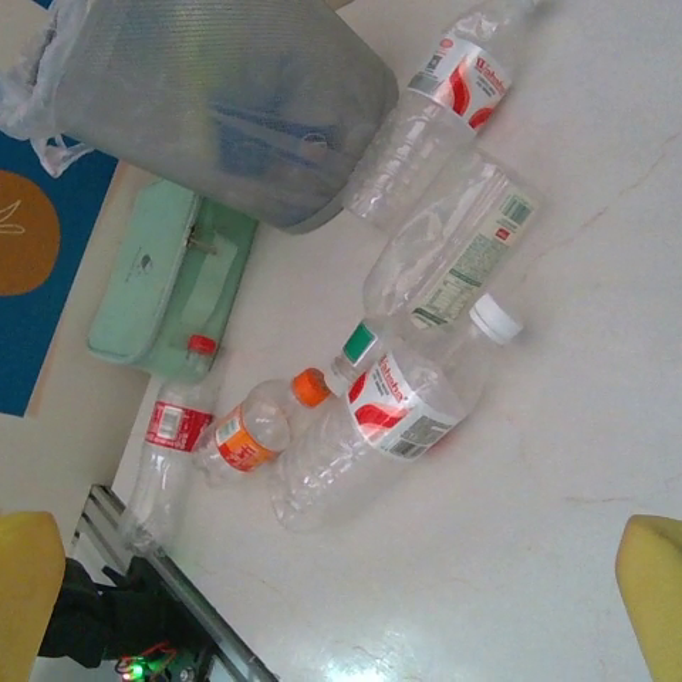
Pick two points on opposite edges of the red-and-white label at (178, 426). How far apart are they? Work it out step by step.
True span ~ 4.3 cm
Opposite edges: (173, 448), (183, 408)
Span in the image = sqrt((183 - 173)**2 + (448 - 408)**2) = 41 px
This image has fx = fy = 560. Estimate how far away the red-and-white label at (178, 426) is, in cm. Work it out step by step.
Distance = focal length * true span / span in the image = 560 * 4.3 / 41 = 58.7 cm
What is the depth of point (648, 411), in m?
0.30
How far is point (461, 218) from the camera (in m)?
0.36
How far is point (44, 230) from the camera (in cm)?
75.0
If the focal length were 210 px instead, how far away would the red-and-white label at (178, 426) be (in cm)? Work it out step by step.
Distance = focal length * true span / span in the image = 210 * 4.3 / 41 = 22.0 cm
